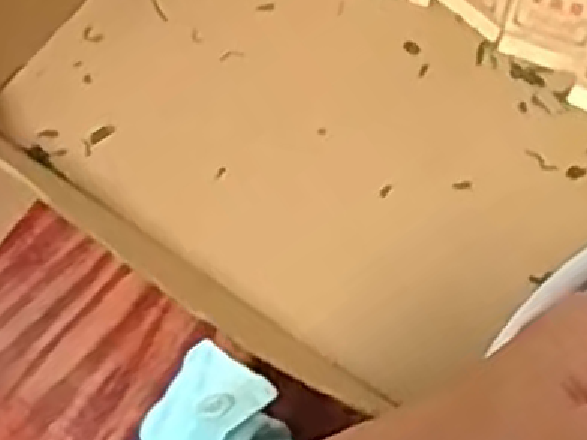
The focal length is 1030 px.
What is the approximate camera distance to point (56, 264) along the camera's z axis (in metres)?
0.516

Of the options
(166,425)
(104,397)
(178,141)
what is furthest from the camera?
(178,141)

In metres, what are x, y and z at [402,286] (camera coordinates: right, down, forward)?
(0.054, 0.033, 0.517)

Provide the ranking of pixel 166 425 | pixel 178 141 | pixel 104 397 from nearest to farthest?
pixel 166 425
pixel 104 397
pixel 178 141

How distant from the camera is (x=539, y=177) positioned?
52.8 cm

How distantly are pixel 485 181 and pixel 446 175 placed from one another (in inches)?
0.79

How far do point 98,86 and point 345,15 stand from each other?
144 millimetres

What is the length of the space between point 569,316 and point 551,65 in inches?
10.54

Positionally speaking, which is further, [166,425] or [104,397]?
[104,397]

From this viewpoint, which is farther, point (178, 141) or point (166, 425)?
point (178, 141)

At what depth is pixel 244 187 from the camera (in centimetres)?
53.4

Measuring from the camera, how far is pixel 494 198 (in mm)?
524

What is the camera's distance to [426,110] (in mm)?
550

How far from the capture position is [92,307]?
0.508 m

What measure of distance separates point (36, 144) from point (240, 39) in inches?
4.96

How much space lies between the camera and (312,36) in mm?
574

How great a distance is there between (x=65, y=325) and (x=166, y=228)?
0.069 metres

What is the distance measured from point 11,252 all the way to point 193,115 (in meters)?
0.117

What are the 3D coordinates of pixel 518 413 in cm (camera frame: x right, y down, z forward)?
(6.6, 5.6, 30.4)

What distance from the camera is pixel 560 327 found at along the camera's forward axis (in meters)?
0.319

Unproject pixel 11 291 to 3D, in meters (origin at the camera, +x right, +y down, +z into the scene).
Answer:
(-0.138, 0.034, 0.512)

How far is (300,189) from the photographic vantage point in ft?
1.750
